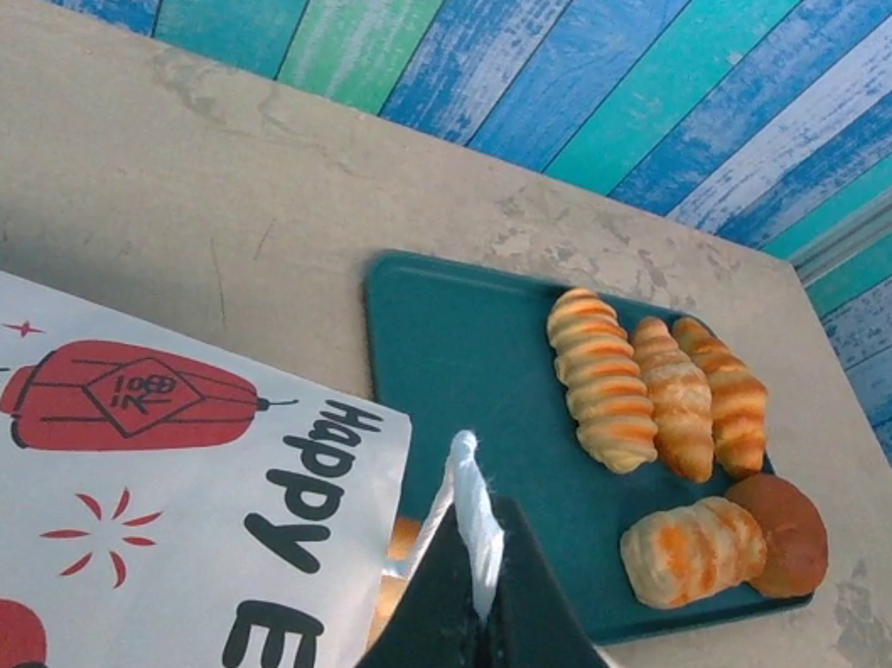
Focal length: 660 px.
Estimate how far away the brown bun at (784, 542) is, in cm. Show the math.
Real size ~ 9.2 cm
Edges: (766, 474), (799, 597)
Apparent size = sqrt((799 - 766)**2 + (597 - 474)**2) = 127 px
Distance = focal length * real size / apparent size = 660 * 9.2 / 127 = 47.8 cm
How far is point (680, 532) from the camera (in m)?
0.43
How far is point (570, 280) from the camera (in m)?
0.59
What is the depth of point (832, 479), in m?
0.66
